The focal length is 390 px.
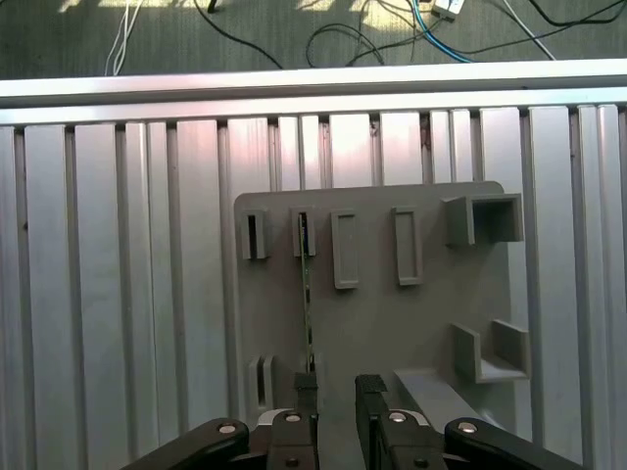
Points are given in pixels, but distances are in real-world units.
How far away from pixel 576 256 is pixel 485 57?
1056 mm

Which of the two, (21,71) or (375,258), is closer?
(375,258)

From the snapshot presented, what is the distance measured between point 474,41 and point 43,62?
128.3cm

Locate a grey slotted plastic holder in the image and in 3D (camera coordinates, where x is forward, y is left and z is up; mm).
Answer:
[431, 323], at (295, -91, -63)

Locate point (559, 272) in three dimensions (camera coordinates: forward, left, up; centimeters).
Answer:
(30.3, -19.5, -2.5)

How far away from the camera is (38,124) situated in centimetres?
30.0

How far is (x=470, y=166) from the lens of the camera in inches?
11.95

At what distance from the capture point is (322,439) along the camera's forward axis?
11.65 inches

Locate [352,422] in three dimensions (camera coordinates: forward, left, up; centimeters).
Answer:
(29.5, -3.1, -13.9)

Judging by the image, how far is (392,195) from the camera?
29.5 cm

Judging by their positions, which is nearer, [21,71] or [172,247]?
[172,247]

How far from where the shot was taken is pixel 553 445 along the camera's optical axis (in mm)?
301

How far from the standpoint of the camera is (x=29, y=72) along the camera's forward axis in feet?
3.738

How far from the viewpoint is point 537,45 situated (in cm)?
114.9

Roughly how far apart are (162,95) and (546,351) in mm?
362

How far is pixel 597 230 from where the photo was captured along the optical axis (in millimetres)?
304

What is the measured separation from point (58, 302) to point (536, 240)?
37.7 cm
